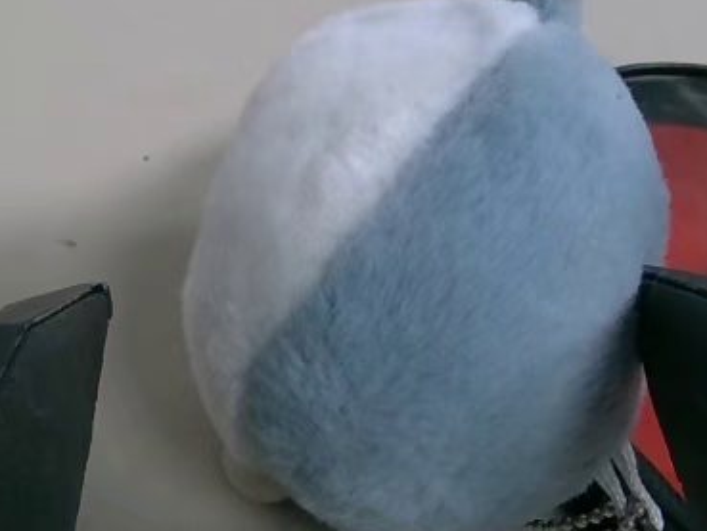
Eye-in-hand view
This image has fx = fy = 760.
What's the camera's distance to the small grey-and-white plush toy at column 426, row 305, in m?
Around 0.083 m.
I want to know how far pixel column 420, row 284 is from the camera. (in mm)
Around 82 mm.
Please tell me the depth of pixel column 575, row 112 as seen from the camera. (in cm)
Around 9.2 cm.
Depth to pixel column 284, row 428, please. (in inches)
Around 3.4 in.
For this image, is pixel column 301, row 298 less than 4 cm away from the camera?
No.
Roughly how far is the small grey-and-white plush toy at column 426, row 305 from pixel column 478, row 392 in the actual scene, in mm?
Around 12 mm.
